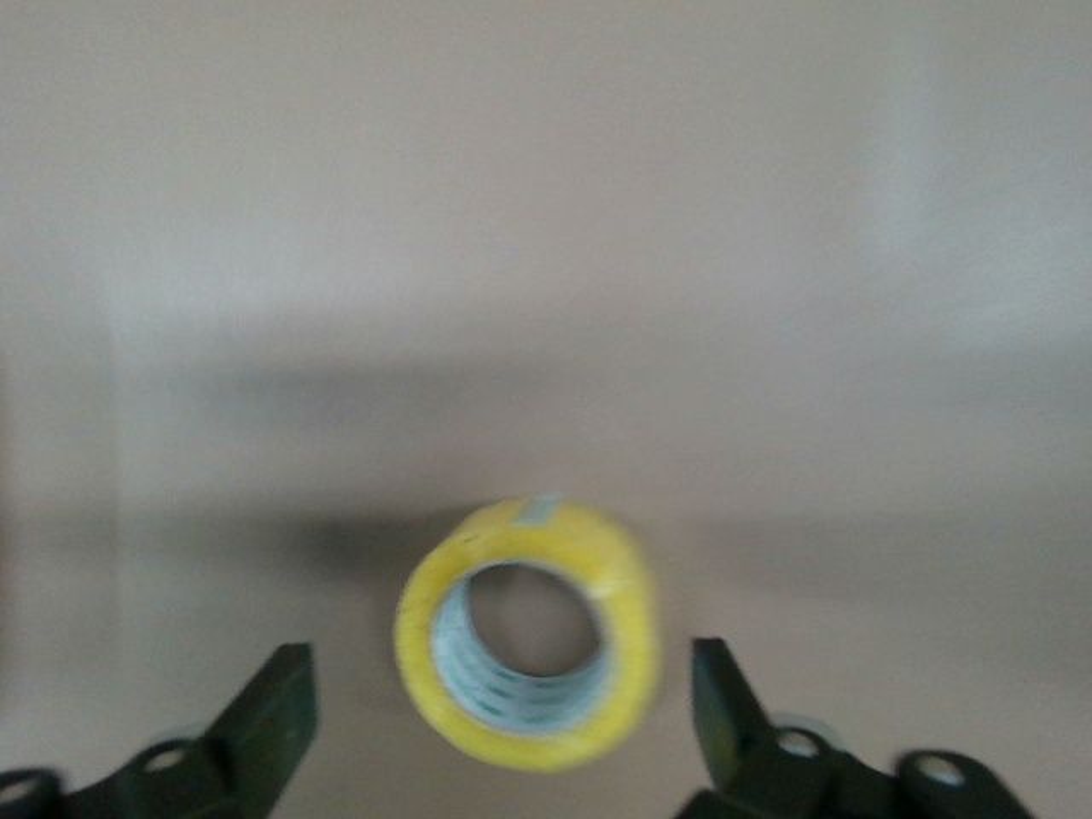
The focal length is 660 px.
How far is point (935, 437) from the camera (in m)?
0.283
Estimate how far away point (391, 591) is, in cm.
32.9
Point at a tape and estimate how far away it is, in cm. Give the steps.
Location: (509, 717)
Opposite edges: (513, 499), (538, 770)
Apparent size = sqrt((538 - 513)^2 + (770 - 499)^2) = 272 px
True size: about 11.5 cm
Distance from the camera = focal length * true size / apparent size = 660 * 11.5 / 272 = 27.9 cm
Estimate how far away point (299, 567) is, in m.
0.336
